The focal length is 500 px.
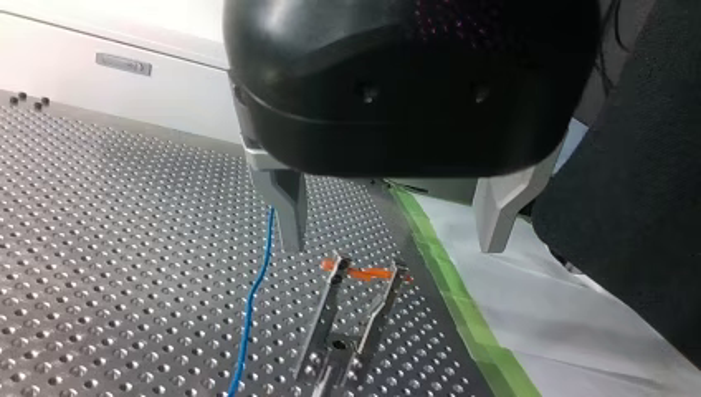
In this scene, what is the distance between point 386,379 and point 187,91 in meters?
0.989

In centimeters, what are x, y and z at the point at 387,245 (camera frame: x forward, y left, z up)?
(63.4, -4.0, -4.0)

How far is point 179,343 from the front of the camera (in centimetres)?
37.2

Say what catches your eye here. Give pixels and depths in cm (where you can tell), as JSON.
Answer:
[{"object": "orange-tipped clip", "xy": [339, 346], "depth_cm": 22.1}, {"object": "blue cable", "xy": [250, 311]}]

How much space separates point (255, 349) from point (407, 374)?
0.411 ft

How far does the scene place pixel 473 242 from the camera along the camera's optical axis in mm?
750

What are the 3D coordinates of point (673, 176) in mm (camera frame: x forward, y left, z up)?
(725, -456, 55)

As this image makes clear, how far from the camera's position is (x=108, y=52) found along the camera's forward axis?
3.653ft

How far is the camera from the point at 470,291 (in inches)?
23.12

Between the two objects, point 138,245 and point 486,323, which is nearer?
point 138,245

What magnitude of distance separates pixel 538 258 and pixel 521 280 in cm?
14.8

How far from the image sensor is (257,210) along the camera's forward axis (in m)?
0.611

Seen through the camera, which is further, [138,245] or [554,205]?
[554,205]

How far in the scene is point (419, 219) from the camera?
0.757m

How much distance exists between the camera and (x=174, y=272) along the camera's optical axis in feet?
1.458

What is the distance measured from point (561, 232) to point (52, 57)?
109.9cm

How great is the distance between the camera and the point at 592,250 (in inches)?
32.51
